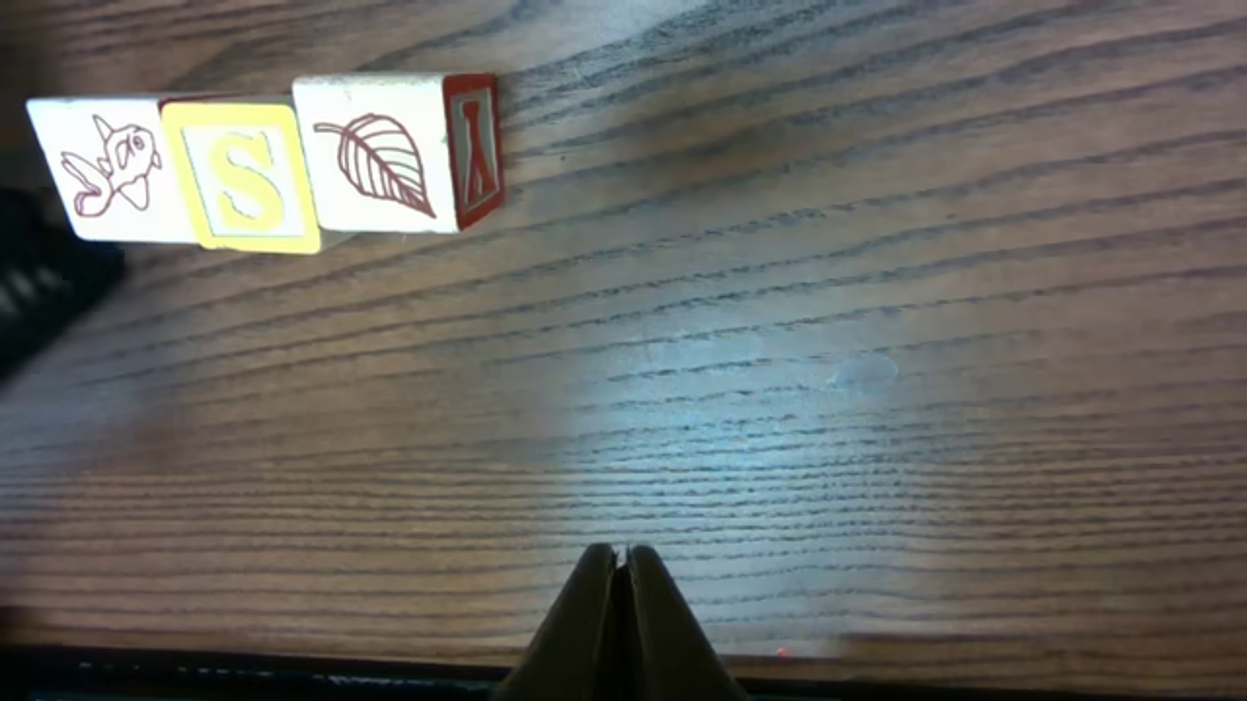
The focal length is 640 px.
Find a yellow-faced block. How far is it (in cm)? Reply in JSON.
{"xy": [236, 148], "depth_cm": 12.5}
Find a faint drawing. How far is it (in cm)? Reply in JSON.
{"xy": [378, 154], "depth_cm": 12.2}
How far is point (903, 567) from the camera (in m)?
0.18
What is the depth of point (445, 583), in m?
0.21
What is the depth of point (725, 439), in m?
0.17
